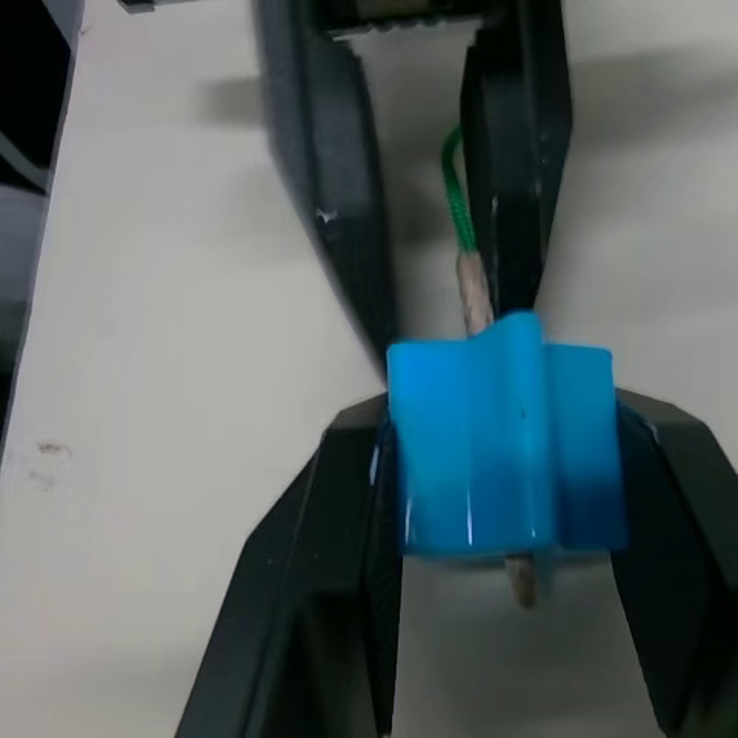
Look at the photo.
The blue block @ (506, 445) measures 3.0 centimetres across.
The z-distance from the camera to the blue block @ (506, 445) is 7.7 centimetres.
